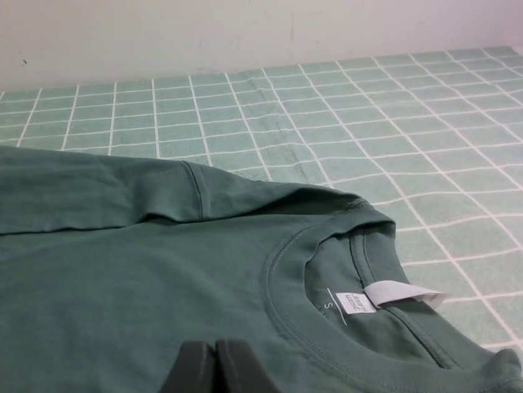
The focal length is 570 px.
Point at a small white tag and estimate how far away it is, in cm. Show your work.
Position in the image: (385, 291)
Endpoints: (365, 293), (447, 295)
Size in pixels = √((447 − 365)² + (295 − 293)²) = 82 px
Actual size ≈ 4.9 cm
Distance from the camera = focal length × actual size / size in pixels = 570 × 4.9 / 82 = 34.1 cm
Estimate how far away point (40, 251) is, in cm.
42.1
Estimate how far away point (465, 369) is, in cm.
30.2
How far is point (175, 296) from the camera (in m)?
0.370
